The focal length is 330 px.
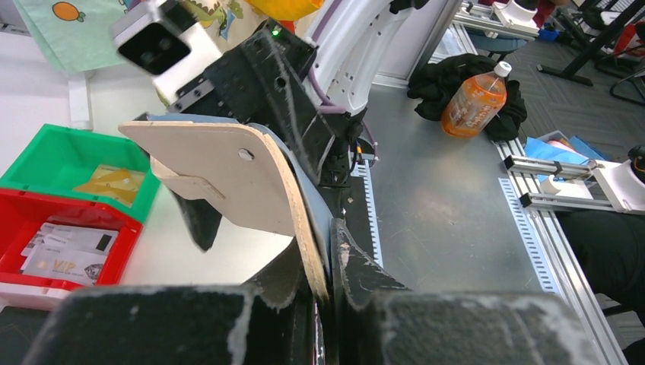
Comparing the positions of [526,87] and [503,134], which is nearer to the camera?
[503,134]

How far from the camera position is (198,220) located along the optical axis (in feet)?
0.764

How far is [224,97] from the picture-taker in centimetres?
26.3

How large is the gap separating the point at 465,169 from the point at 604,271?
36.6 cm

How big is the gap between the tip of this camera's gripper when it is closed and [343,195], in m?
0.514

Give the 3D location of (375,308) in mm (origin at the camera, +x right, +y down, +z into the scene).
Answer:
(5, 13, 33)

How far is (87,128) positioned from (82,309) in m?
0.702

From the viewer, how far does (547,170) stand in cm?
83.5

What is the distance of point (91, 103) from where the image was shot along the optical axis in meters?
0.638

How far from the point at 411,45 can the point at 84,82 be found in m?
0.748

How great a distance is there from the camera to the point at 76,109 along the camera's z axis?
0.608 meters

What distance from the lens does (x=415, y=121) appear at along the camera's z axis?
0.846 metres

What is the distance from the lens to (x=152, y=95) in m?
0.686

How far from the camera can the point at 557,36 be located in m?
3.473

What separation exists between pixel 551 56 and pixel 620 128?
0.962 m

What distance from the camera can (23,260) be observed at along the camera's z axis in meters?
0.463

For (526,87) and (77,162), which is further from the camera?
(526,87)

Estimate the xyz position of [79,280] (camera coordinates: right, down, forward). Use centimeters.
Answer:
(-34.5, 13.5, 45.2)

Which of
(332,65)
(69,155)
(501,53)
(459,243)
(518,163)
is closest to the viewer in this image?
(332,65)

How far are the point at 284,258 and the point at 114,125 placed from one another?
67.2cm

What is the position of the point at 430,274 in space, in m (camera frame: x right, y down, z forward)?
(0.192, 0.169, 0.610)

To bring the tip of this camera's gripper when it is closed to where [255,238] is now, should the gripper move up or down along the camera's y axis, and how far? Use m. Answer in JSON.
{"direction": "down", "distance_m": 0.076}

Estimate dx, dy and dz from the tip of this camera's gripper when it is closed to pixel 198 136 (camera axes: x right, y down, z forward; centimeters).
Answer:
(-5.1, -3.8, -1.5)

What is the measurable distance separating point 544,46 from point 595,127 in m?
1.167

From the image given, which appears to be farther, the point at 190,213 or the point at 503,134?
the point at 503,134

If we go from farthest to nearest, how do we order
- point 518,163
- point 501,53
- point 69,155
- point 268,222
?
point 501,53, point 518,163, point 69,155, point 268,222

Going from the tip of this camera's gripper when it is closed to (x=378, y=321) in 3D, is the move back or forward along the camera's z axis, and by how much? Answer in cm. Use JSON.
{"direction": "back", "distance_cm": 11.7}
